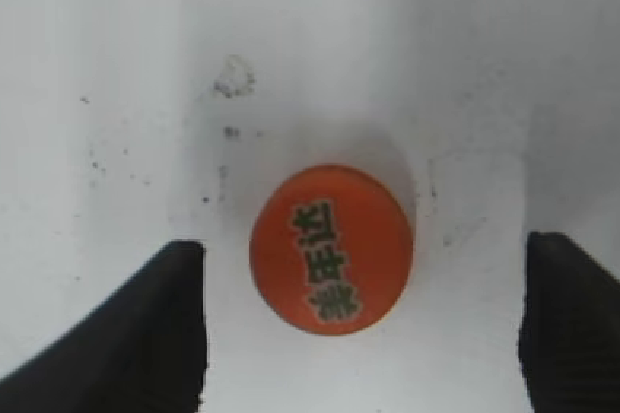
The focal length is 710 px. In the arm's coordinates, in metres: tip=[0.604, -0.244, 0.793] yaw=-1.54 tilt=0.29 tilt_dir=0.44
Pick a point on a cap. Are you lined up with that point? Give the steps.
Cap: pixel (333, 245)
Where the gripper would land: (367, 287)
Offset right in the picture ~ -0.006 m
Offset up in the picture ~ 0.007 m
Picture right, in the arm's axes = (cos(yaw), sin(yaw)) = (cos(-1.54), sin(-1.54)) = (0.031, -1.000)
Picture up, in the arm's axes = (-sin(yaw), cos(yaw)) = (1.000, 0.031)
Move = offset right * picture right + offset up * picture up = -0.006 * (0.031, -1.000) + 0.007 * (1.000, 0.031) = (0.007, 0.006) m
New position = tip + move = (0.604, -0.244) + (0.007, 0.006) = (0.611, -0.238) m
Distance to move = sqrt(0.007**2 + 0.006**2) = 0.009 m
Lined up (within 0.02 m)? 0.009 < 0.02, so yes
